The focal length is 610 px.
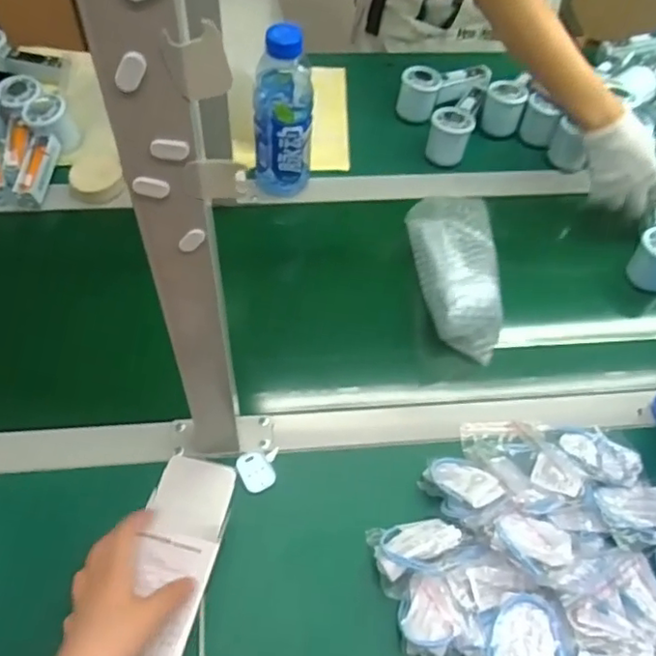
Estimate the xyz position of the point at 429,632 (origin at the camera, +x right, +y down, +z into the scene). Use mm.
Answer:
(84, 253, 511)

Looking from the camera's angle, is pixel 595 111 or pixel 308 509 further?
pixel 595 111

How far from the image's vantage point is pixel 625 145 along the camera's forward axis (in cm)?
71.7

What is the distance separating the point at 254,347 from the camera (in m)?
1.01

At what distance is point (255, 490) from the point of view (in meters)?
0.59

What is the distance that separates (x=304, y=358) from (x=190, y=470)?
17.49 inches

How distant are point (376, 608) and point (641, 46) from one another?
932mm

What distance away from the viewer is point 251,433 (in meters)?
0.62

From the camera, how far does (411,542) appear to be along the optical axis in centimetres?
53.8

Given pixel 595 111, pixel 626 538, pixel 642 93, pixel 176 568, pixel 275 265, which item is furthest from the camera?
pixel 275 265

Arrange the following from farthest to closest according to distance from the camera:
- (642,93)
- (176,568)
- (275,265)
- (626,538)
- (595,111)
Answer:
(275,265) > (642,93) > (595,111) > (626,538) > (176,568)

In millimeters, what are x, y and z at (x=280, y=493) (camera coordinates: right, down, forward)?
(-46, 159, 587)

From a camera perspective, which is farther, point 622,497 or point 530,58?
point 530,58

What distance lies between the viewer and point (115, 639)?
39.3cm

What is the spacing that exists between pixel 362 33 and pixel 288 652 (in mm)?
965

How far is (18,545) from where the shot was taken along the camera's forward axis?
1.806 feet

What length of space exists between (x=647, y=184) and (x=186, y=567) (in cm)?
66.1

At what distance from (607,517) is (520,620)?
13.5 cm

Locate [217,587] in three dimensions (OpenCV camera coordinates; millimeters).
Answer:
(-98, 230, 540)

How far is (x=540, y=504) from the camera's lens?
21.75 inches

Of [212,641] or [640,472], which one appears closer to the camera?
[212,641]

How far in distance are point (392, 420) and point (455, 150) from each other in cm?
39.6

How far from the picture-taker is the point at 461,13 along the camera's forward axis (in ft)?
3.33
